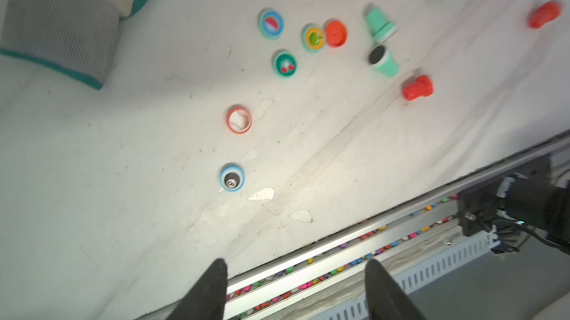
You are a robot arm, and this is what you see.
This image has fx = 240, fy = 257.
### lateral offset of the blue cap near 231,177 from the gripper fingers?
left 7.2 cm

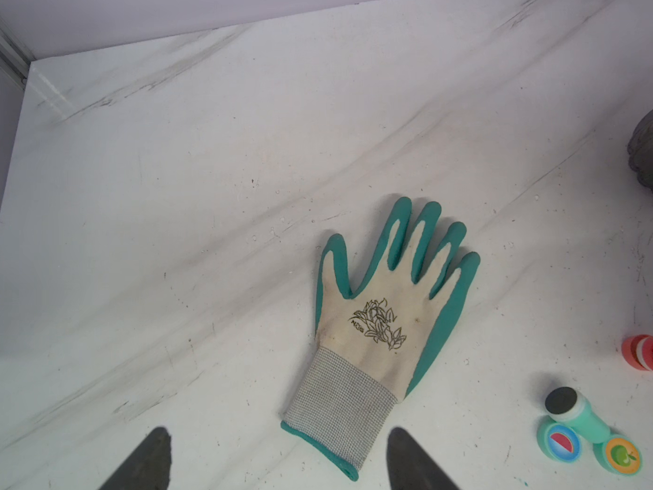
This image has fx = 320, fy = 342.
### lateral offset of the red stamp near 641,352 from the gripper fingers?
right 27.9 cm

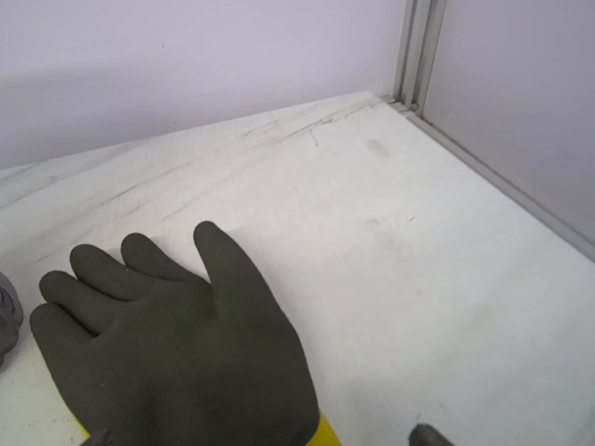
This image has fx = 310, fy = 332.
### lateral offset of the black glove near 177,372 from the gripper fingers?
left 4.1 cm

